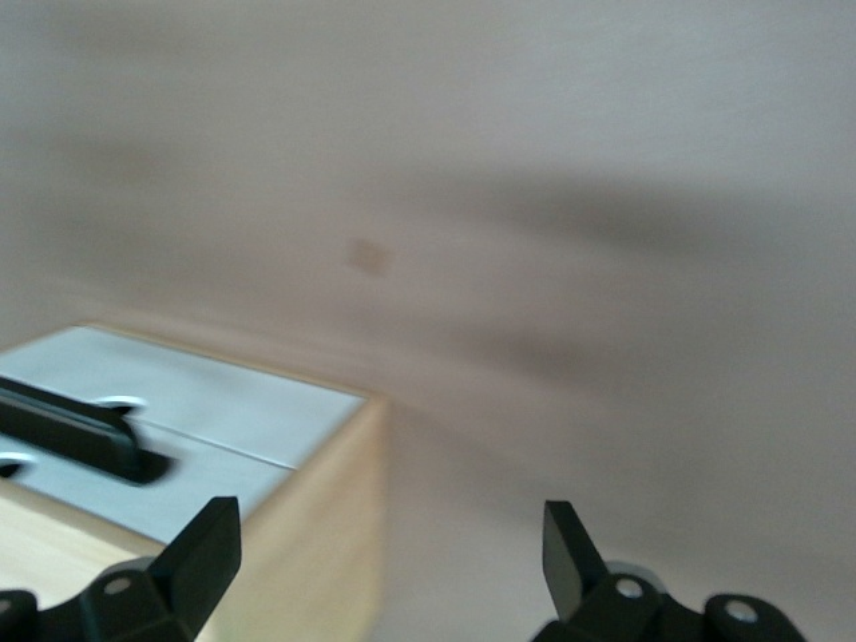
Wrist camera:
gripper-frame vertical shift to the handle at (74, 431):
Down 25 millimetres
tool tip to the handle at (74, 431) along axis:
153 millimetres
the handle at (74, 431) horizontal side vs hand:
Left
